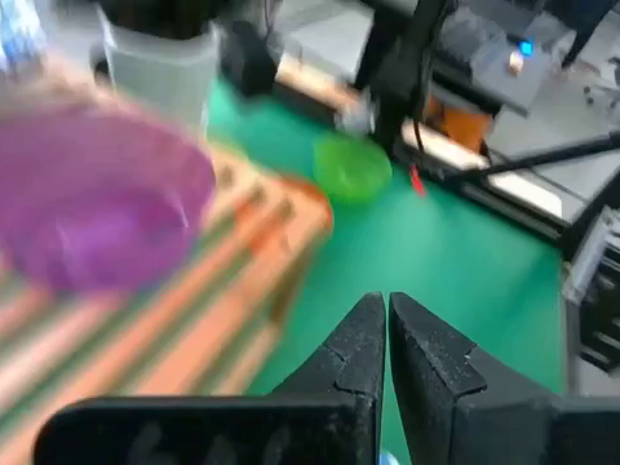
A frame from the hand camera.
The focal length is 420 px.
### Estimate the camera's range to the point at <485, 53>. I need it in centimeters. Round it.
Somewhere near 128 cm.

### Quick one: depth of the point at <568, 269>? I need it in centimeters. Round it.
Its depth is about 69 cm.

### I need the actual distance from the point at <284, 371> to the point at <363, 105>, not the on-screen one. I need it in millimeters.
It comes to 554 mm.

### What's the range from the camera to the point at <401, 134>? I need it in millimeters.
774 mm.

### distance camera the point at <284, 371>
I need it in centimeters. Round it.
The camera is 42 cm from the point at <284, 371>.

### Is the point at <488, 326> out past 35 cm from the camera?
yes

